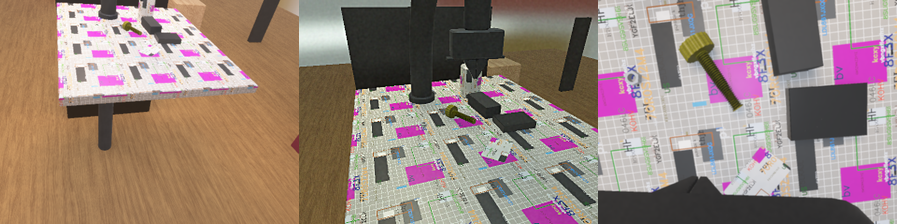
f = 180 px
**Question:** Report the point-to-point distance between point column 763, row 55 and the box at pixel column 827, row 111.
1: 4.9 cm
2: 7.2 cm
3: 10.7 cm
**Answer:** 3

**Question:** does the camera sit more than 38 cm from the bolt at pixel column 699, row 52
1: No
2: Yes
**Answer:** 1

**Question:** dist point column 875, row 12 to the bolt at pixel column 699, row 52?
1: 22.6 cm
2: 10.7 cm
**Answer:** 1

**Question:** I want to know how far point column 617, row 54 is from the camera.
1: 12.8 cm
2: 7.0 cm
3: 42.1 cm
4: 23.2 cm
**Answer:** 4

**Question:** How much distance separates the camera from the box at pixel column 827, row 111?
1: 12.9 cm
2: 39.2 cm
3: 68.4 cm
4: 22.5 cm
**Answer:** 4

